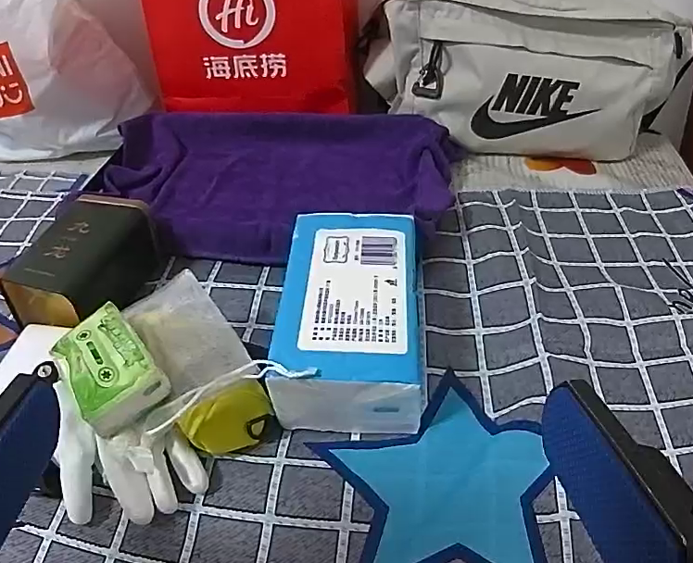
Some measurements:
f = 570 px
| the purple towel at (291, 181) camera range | 56 centimetres |
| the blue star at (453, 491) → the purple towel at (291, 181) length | 36 centimetres |
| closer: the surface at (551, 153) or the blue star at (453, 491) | the blue star at (453, 491) |
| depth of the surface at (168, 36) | 58 centimetres |
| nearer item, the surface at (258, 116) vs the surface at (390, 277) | the surface at (390, 277) |
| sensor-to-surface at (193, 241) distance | 47 centimetres |
